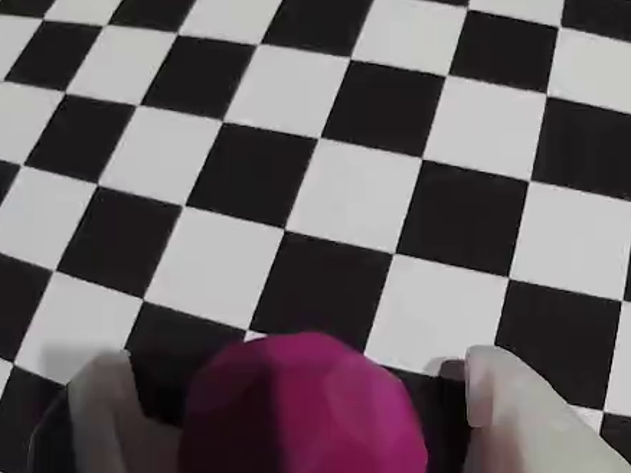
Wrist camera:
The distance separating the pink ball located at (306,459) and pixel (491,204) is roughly 2.6 inches.
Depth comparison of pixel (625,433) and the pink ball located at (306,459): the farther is pixel (625,433).
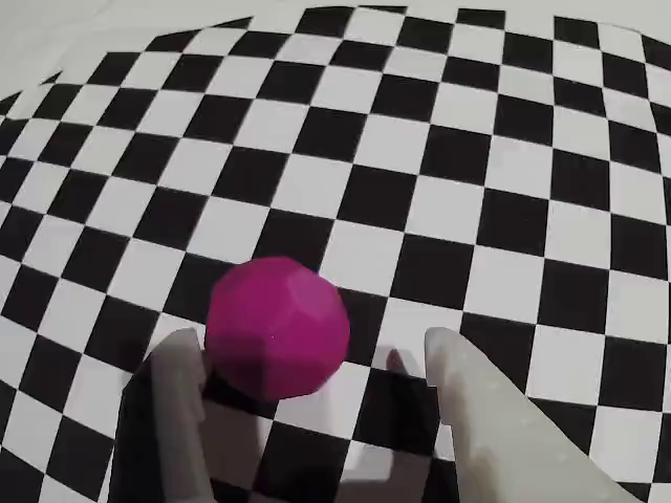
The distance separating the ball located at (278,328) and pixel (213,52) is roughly 5.2 inches.
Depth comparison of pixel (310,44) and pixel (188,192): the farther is pixel (310,44).
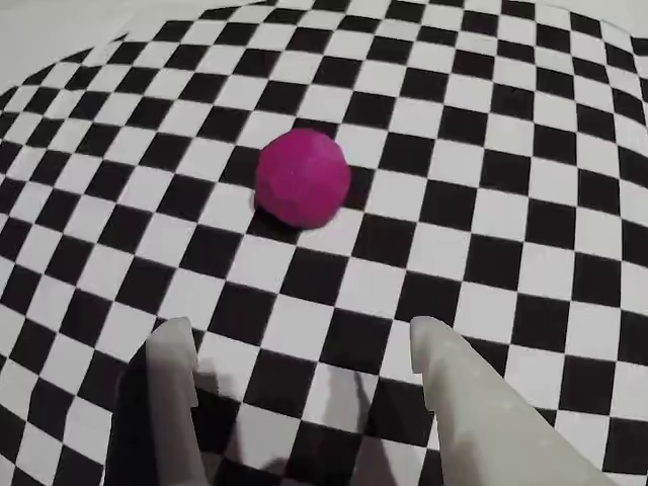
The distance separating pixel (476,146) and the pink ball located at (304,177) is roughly 3.1 inches.
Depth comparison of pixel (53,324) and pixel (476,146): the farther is pixel (476,146).
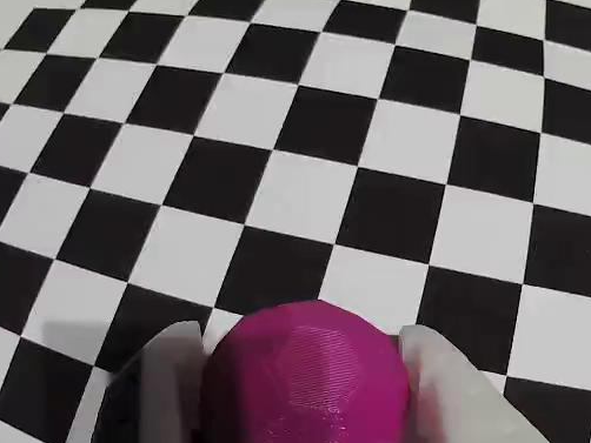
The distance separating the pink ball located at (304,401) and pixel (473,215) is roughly 2.3 inches.
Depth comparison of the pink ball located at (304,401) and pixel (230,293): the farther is pixel (230,293).
